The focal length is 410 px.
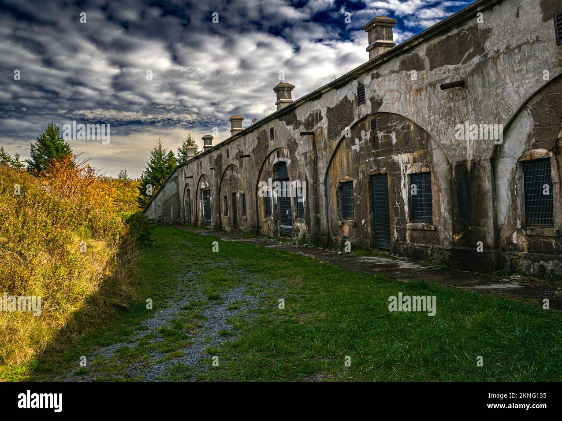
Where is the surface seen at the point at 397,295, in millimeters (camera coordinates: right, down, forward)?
(1886, 1382, 6565)

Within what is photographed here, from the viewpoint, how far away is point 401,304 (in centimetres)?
608

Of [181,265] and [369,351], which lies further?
[181,265]

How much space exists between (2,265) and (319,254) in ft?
27.4

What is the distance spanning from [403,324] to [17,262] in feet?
17.0

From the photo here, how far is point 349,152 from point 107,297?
8393 mm

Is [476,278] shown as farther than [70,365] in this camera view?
Yes

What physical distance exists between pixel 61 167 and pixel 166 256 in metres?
8.66

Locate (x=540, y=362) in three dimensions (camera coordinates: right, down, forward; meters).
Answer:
(2.42, 1.42, 3.78)

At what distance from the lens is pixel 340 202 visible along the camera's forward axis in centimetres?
1314

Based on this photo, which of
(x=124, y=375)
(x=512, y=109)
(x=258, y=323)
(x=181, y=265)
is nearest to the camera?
(x=124, y=375)

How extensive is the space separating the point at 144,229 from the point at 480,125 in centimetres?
1150

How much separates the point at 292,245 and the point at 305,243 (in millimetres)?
574

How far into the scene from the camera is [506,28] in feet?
24.3

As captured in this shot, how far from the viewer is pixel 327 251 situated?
12.9 m

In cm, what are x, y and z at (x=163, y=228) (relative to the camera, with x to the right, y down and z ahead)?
(-808, 125, 2785)

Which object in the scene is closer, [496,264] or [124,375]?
[124,375]

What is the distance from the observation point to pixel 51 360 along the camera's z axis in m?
4.53

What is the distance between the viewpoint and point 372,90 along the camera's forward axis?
11165 millimetres

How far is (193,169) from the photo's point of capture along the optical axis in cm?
3028

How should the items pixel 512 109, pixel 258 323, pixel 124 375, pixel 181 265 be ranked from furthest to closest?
pixel 181 265, pixel 512 109, pixel 258 323, pixel 124 375

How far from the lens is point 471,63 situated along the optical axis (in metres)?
8.14

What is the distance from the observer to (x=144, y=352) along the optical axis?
15.4ft
